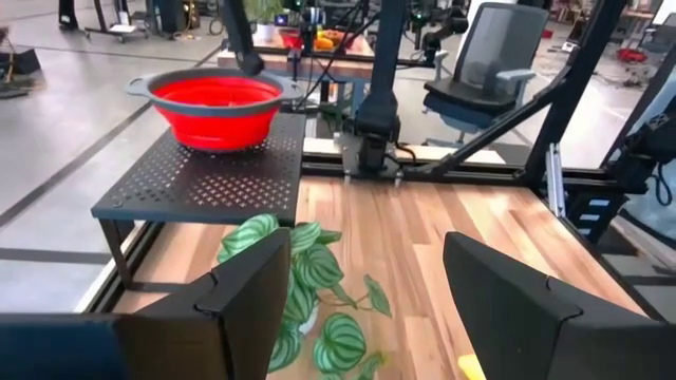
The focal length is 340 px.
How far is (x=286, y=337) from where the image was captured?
0.325 meters

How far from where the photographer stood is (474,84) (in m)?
2.683

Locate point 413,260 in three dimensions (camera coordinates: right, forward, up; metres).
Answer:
(0.118, 0.551, -0.108)

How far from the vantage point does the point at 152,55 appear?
480.3cm

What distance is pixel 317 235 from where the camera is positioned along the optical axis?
0.365 metres

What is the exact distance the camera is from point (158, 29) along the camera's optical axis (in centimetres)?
534.1

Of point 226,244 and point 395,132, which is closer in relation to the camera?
point 226,244

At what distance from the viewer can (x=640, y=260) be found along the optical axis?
203.4 cm

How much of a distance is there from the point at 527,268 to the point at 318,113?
2.617 meters

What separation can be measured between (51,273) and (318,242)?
180.8 cm

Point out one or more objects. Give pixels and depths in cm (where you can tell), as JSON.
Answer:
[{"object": "red bowl", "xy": [222, 106]}, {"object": "black perforated stand", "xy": [201, 181], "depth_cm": 43.5}]

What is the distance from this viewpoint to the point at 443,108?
259.2 cm

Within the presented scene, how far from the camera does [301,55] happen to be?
5.800 ft

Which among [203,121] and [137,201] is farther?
[203,121]

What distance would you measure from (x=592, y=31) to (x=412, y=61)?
142.7 cm

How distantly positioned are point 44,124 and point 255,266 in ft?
12.438

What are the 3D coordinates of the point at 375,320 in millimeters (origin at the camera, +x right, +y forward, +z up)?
(46, 446, -166)

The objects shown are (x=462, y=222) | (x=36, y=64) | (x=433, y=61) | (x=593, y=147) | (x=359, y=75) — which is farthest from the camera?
(x=36, y=64)
